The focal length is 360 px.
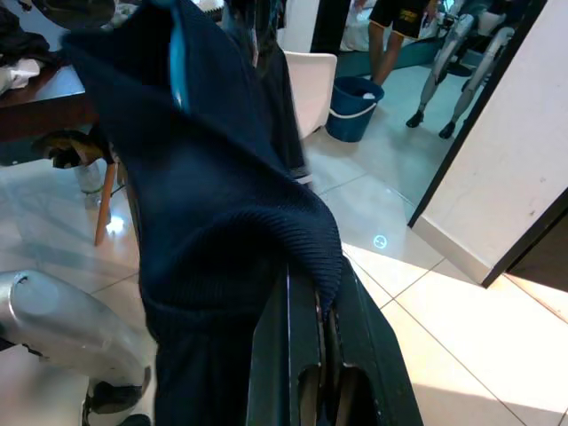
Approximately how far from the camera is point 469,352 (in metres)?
1.021

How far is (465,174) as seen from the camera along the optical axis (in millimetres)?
1162

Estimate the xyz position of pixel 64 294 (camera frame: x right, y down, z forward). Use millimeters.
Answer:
(-287, 114, 460)

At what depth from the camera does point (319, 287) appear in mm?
76

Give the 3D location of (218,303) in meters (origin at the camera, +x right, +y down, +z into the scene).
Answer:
(-0.020, 0.029, 0.105)

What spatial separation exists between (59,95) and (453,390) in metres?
1.159

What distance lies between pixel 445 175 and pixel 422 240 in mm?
279

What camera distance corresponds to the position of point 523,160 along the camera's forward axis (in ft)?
3.422

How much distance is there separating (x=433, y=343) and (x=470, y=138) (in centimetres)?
63.1

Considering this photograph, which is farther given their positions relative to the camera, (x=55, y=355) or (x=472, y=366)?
(x=472, y=366)

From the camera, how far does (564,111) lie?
3.094 feet

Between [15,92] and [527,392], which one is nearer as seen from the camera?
[15,92]

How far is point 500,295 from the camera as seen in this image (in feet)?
3.909

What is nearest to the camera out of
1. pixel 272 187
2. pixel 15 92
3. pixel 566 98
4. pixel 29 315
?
pixel 272 187

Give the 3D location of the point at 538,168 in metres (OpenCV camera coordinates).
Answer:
(0.730, -0.111, 1.023)

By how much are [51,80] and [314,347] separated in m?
0.843

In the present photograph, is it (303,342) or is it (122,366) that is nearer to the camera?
(303,342)

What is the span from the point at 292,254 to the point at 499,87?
114.5cm

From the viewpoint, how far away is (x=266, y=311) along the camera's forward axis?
74 mm

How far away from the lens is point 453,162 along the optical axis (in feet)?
3.835

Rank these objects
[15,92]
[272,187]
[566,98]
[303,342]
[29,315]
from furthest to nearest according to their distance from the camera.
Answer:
[566,98], [15,92], [29,315], [272,187], [303,342]

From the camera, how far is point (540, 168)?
1.020 meters

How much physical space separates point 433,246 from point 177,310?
54.13 inches
